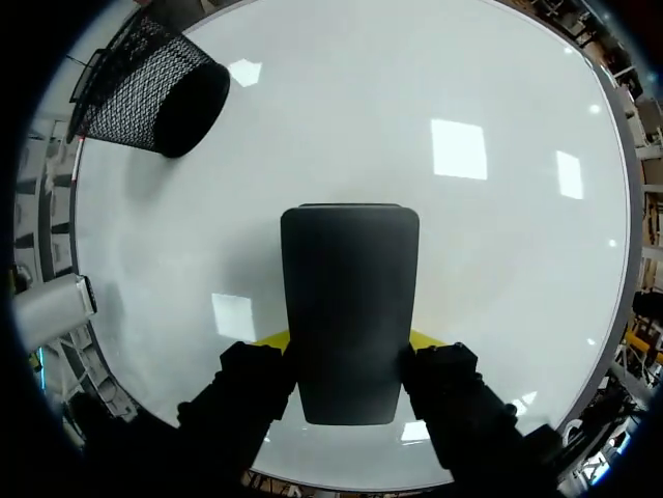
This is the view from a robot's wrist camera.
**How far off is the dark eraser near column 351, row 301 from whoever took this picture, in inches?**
About 3.2 in.

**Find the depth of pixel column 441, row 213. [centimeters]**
About 10.4 cm.

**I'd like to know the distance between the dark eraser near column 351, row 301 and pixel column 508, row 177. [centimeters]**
About 11.1 cm.

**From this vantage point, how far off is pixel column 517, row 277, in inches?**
About 4.0 in.

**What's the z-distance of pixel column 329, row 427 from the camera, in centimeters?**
About 13.3 cm.

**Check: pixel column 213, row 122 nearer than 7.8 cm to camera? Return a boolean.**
False

